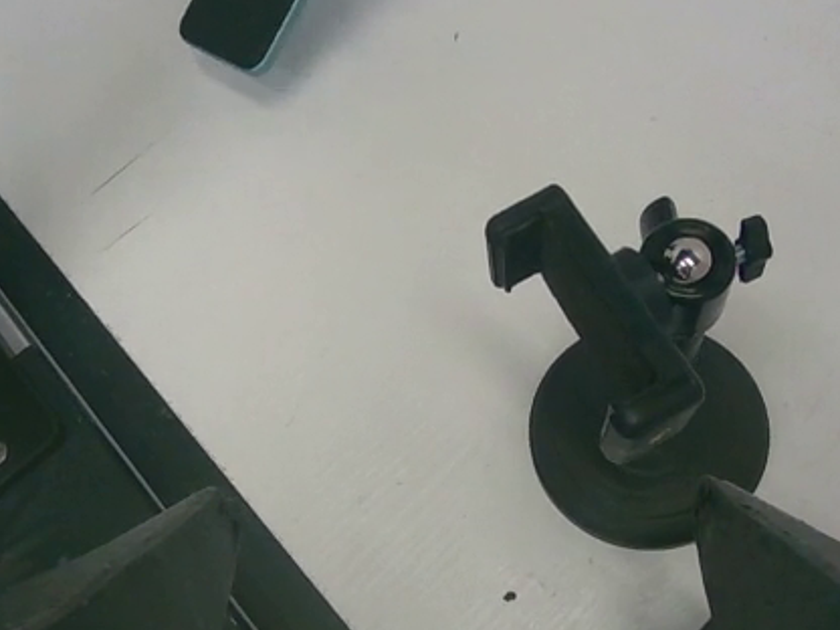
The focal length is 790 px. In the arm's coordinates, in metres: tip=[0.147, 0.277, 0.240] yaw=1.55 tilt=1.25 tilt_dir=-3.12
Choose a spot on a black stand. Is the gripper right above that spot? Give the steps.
Black stand: at (645, 410)
Going straight down, the gripper lands at: (536, 622)
Offset right in the picture ≈ 0.039 m
Offset up in the picture ≈ 0.032 m
Picture right, in the arm's axes = (cos(yaw), sin(yaw)) = (cos(1.55), sin(1.55)) = (0.021, 1.000)
Picture up, in the arm's axes = (-sin(yaw), cos(yaw)) = (-1.000, 0.021)
Move = offset right * picture right + offset up * picture up = 0.039 * (0.021, 1.000) + 0.032 * (-1.000, 0.021) = (-0.031, 0.040) m
Goal = tip + move = (0.147, 0.277) + (-0.031, 0.040) = (0.116, 0.317) m
Length of the move = sqrt((-0.031)^2 + 0.040^2) = 0.051 m
Lined up (within 0.02 m)? 0.051 >= 0.02, so no
